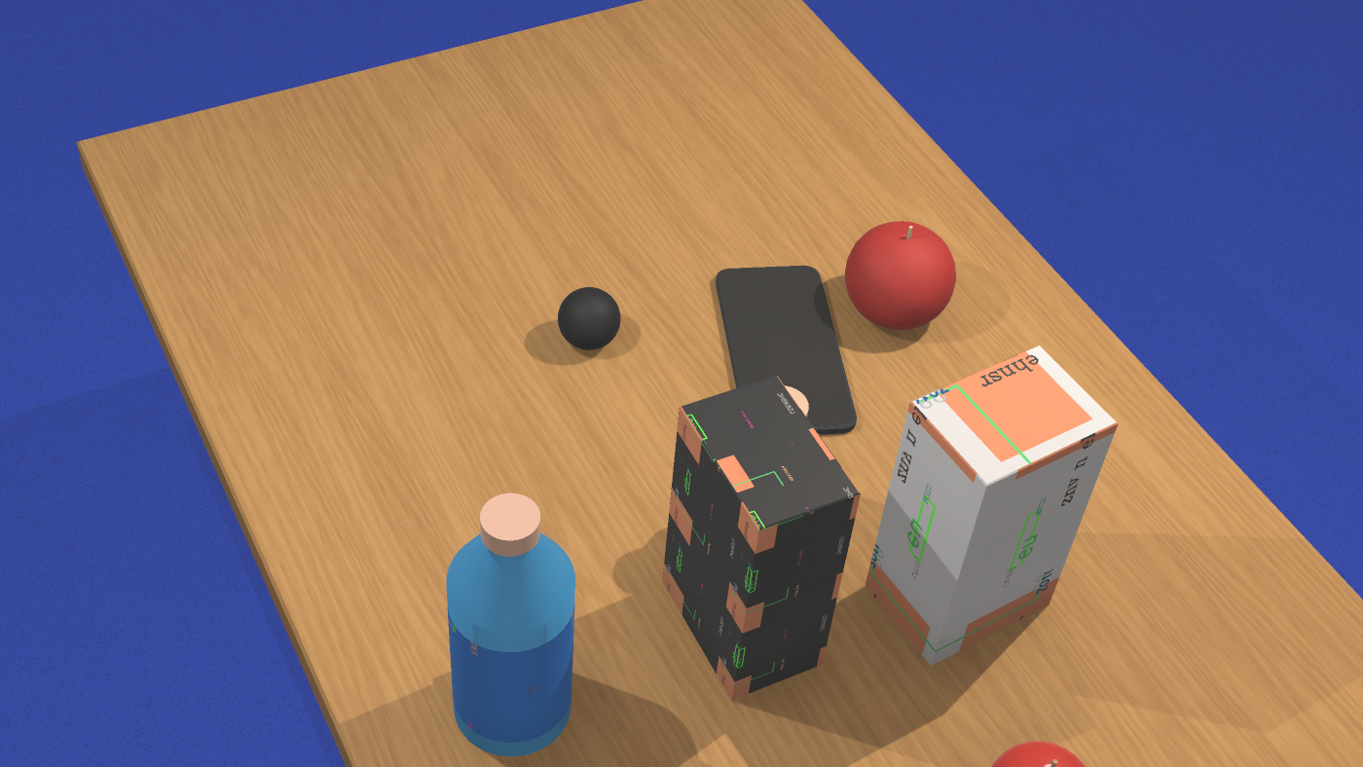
Which is closest to the camera between the phone at (787, 339) and the point at (24, 517)?
(A) the point at (24, 517)
(B) the phone at (787, 339)
B
Taking the box at (986, 501) as the closer one, how much farther is the ball at (589, 318)?
(A) 0.37 m
(B) 0.57 m
(C) 0.24 m
(D) 0.15 m
C
Which is farther away in this picture, the point at (276, 622) or the point at (483, 724)?
(A) the point at (276, 622)
(B) the point at (483, 724)
A
how far away is the box at (986, 501) from the ball at (589, 318)
(A) 0.34 m
(B) 0.68 m
A
Which of the point at (1043, 590) and the bottle at (511, 631) is at the front, depth-wise?
(A) the point at (1043, 590)
(B) the bottle at (511, 631)
B
How far is the point at (569, 95) from me, looking through this camera?
(A) 0.85 m
(B) 1.36 m
(C) 2.18 m
B
Using depth, how far is the phone at (787, 339) from the bottle at (511, 631)?
(A) 0.38 m
(B) 0.66 m
A
